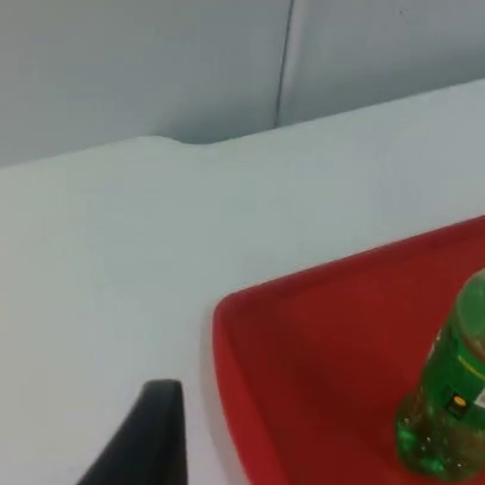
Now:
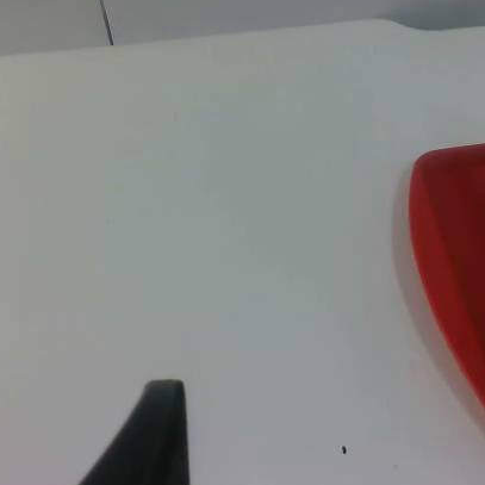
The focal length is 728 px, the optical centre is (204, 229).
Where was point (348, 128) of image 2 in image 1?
[137, 272]
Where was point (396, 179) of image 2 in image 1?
[196, 328]
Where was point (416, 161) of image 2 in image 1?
[215, 309]
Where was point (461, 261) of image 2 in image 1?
[277, 420]
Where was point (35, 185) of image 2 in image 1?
out of view
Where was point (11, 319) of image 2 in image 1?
out of view
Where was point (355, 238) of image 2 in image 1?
hidden
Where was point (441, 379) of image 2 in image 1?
out of view
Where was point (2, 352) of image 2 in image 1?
out of view
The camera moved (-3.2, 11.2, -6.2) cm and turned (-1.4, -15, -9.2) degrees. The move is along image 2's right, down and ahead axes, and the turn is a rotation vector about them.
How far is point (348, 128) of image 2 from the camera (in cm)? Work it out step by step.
Same point in image 1: (137, 272)
Lens distortion: small
Corrected for the turn = (137, 272) rotated by (1.4, 15, 9.2) degrees = (323, 259)
Parallax in y = 259 - 128 = 131 px
Pixels from centre = 259 - 229 = 30 px
Depth = (focal length · move down - pixels from centre · move ahead) / parallax = (728 · 11.2 - 30 · (-6.2)) / 131 = (8153.6 - (-186)) / 131 = 8339.6 / 131 = 63.7 cm
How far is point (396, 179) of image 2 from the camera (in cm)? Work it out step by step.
Same point in image 1: (196, 328)
Lens distortion: small
Corrected for the turn = (196, 328) rotated by (1.4, 15, 9.2) degrees = (374, 326)
Parallax in y = 326 - 179 = 147 px
Pixels from centre = 326 - 229 = 97 px
Depth = (focal length · move down - pixels from centre · move ahead) / parallax = (728 · 11.2 - 97 · (-6.2)) / 147 = (8153.6 - (-601.4)) / 147 = 8755 / 147 = 59.6 cm
